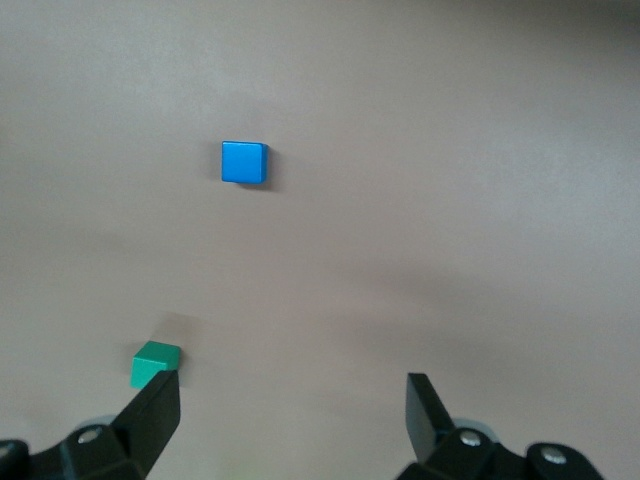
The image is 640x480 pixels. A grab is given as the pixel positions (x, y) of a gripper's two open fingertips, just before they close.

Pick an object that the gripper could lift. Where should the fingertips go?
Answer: [[219, 160], [275, 163]]

